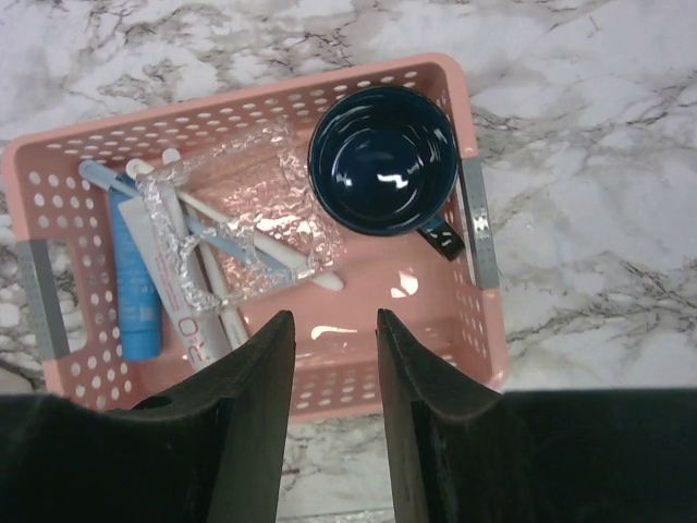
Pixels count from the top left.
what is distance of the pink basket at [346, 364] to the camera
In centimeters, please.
About 34.5 cm from the camera.
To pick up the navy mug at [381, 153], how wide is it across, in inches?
I'd estimate 3.5 in.
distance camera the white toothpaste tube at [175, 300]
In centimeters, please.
About 31.8 cm.
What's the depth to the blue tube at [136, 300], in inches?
Maybe 12.9 in.
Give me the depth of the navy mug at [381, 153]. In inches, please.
Around 11.1 in.
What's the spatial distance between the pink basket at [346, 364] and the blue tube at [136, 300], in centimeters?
Straight line: 17.1 cm.
